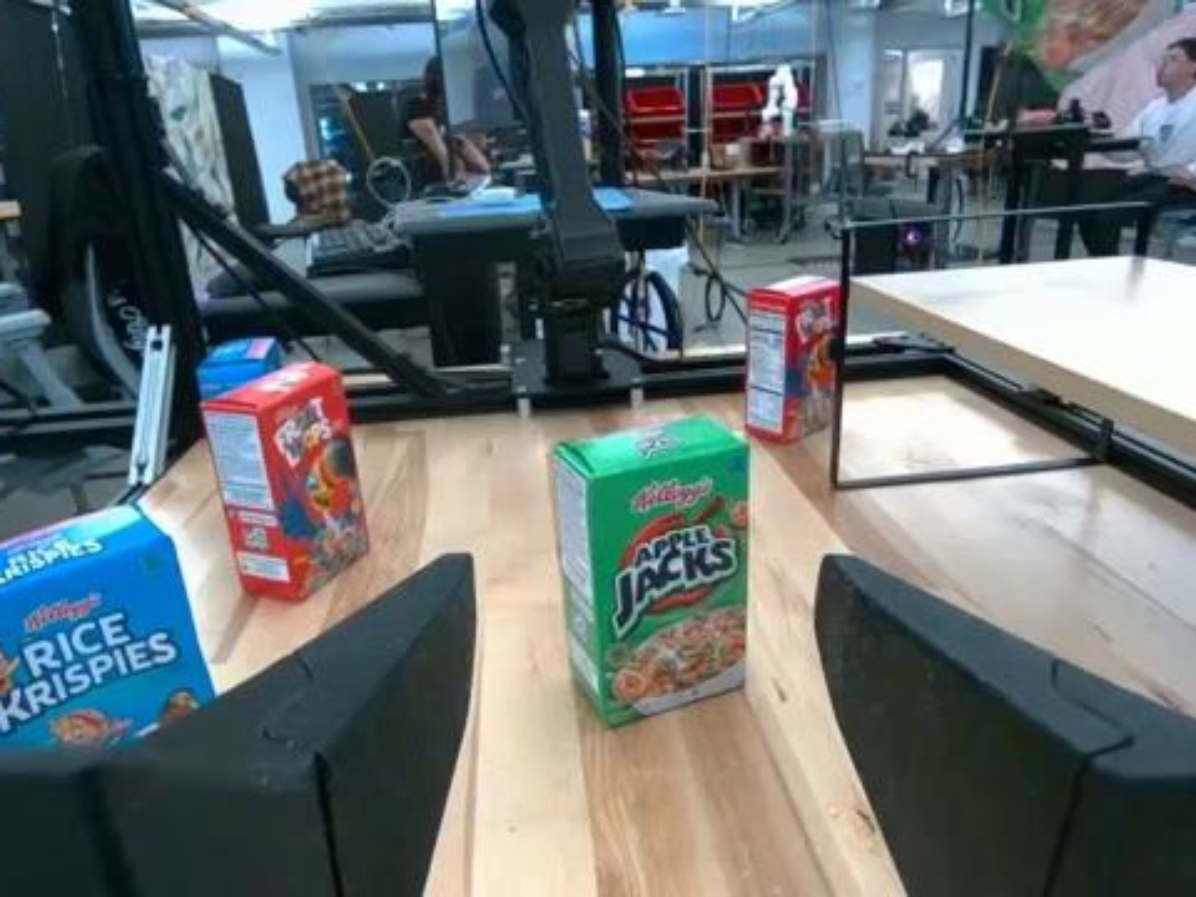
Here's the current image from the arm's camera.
(1) One statement says the blue cereal box at pixel (63, 646) is right of the image centre; another says it is left. Which should be accepted, the first or the second?
(A) the second (B) the first
Solution: A
(2) What sign is the blue cereal box at pixel (63, 646)'s horizontal offset from centre if leftward counts as positive, negative or positive?
(A) positive (B) negative
Solution: A
